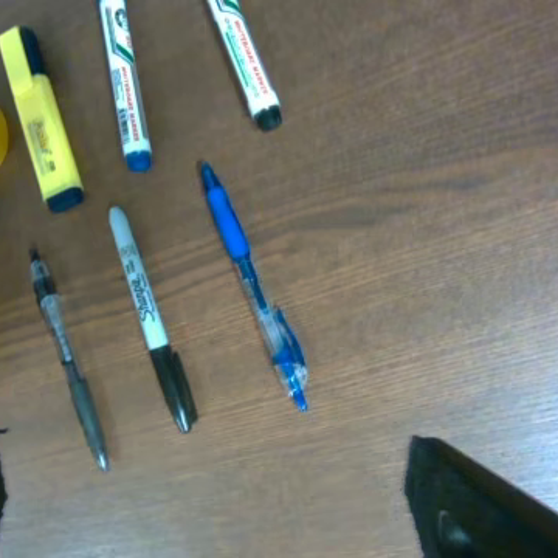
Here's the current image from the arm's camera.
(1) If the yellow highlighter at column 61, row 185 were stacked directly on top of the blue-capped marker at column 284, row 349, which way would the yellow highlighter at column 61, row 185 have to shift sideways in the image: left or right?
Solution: Right.
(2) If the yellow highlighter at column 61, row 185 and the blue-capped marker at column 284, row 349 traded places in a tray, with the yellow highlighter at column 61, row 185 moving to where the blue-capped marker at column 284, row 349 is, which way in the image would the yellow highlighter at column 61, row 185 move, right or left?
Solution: Right.
